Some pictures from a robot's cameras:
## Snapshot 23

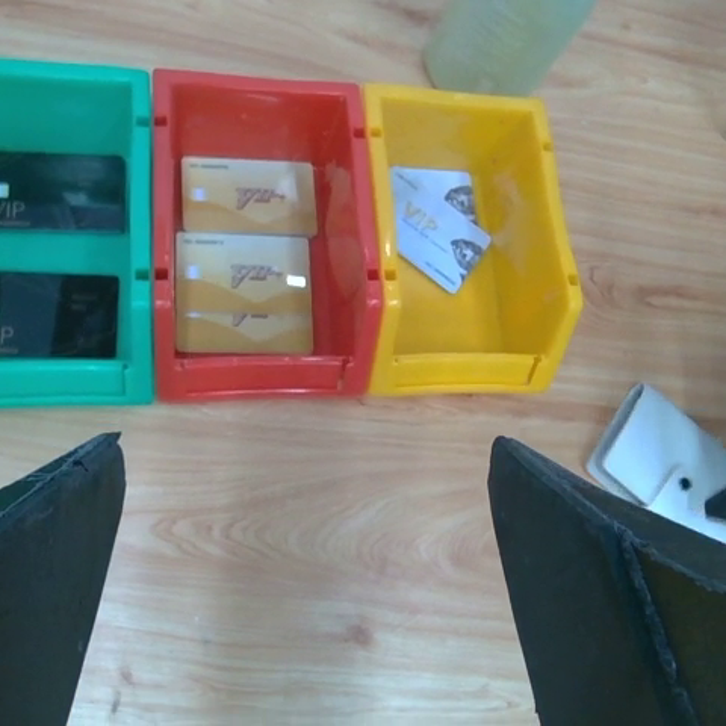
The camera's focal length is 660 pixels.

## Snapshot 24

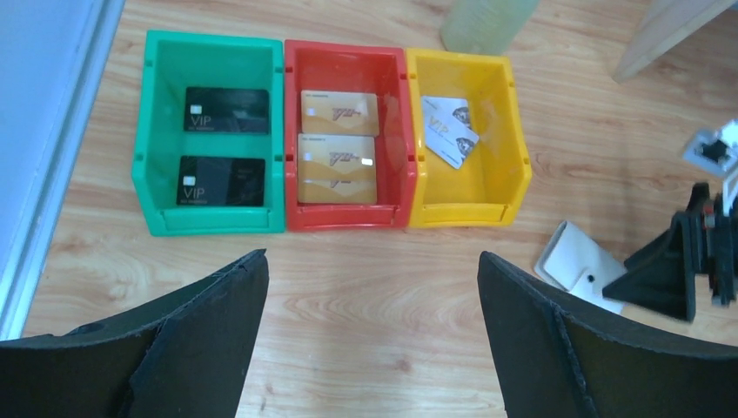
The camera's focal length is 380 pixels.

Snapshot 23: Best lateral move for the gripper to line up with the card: left.
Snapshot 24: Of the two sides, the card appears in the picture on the left.
